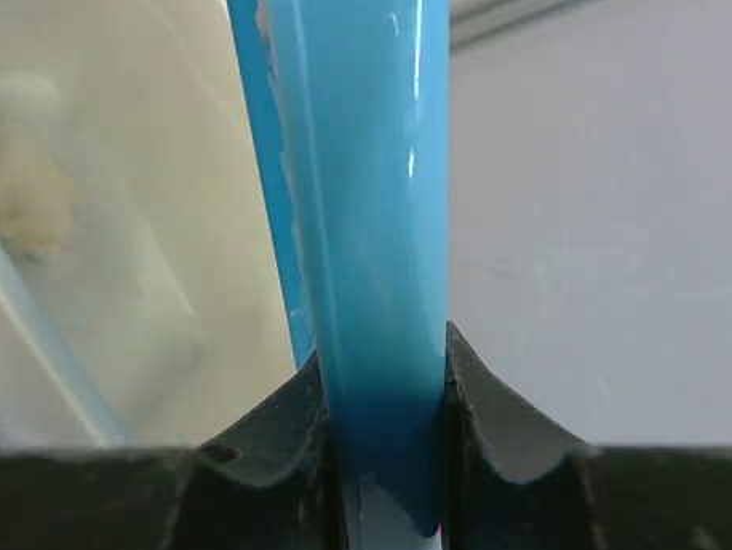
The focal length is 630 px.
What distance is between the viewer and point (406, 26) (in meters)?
0.072

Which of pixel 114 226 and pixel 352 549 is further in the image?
pixel 114 226

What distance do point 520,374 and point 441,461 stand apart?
0.380 meters

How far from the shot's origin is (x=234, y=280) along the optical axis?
532mm

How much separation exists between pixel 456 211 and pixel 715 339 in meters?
0.213

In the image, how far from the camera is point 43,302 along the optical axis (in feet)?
1.551

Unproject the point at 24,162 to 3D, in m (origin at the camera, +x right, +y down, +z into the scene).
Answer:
(-0.253, -0.084, 0.476)

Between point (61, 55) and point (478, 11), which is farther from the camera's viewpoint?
point (478, 11)

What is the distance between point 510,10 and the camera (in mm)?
485

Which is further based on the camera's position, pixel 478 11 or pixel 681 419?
pixel 478 11

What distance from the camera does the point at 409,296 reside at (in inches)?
3.54

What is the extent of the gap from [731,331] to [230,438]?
1.254 feet

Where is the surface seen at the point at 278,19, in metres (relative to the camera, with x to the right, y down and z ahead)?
(-0.010, -0.029, 0.071)

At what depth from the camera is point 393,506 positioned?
10.6cm

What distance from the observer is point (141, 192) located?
1.806 feet

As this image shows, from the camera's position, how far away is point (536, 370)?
0.442 metres

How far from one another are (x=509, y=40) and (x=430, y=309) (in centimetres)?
46.0

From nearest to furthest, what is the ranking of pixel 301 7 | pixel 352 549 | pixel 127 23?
pixel 301 7, pixel 352 549, pixel 127 23

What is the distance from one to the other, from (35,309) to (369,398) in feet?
0.806

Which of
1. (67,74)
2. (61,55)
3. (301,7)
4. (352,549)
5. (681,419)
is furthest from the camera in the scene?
(67,74)

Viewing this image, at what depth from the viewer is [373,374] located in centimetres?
9.4

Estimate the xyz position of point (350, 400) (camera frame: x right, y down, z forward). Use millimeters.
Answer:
(-2, 19, 96)

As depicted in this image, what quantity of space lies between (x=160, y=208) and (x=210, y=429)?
201 millimetres
